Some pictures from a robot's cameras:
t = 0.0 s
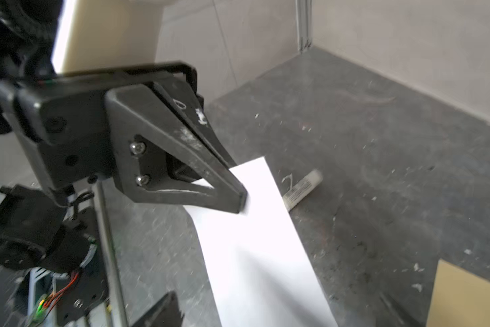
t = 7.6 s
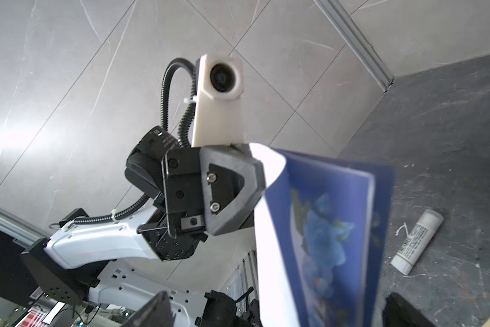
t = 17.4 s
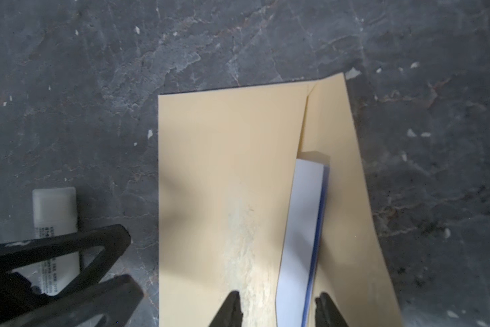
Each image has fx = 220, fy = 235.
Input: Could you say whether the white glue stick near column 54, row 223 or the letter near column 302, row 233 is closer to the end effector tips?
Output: the letter
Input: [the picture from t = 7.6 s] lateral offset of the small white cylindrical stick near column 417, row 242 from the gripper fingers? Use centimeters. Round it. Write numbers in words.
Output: right twenty centimetres
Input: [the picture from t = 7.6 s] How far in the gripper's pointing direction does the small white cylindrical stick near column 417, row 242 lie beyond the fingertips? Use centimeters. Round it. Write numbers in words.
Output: eighteen centimetres
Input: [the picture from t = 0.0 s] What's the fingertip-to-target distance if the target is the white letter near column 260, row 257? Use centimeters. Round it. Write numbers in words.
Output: four centimetres
